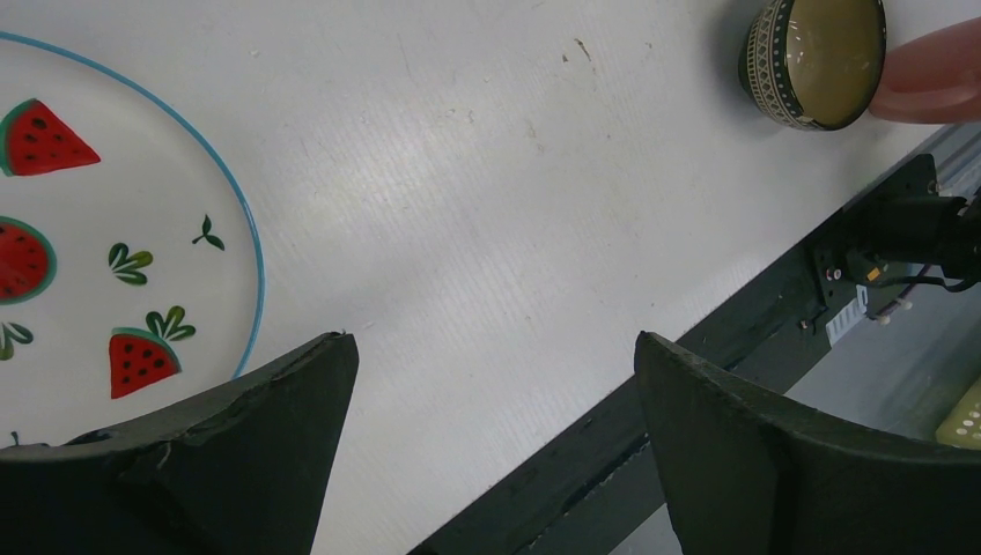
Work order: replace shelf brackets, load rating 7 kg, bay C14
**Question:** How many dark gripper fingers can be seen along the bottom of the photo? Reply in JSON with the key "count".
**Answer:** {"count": 2}

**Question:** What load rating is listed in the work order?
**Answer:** The load rating listed is 7 kg.

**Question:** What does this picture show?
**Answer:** A gripper is held over a white tabletop with a watermelon-patterned plate on the left, and a patterned bowl beside a pink object at the upper right.

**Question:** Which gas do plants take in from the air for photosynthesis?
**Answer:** Plants take in carbon dioxide for photosynthesis.

**Question:** Is the white watermelon plate near (x=103, y=230) within a radius of 41 cm around the gripper fingertips? Return a boolean.
**Answer:** True

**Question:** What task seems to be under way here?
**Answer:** The gripper seems to be getting ready to handle dishes on a table, though it isn't holding anything yet.

